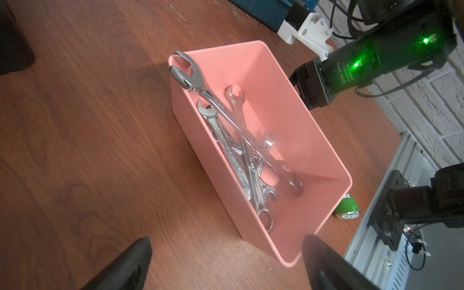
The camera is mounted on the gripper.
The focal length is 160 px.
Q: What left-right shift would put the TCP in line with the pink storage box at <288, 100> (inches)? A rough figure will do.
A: right 4 in
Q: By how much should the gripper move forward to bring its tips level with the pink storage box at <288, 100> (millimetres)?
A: 186 mm
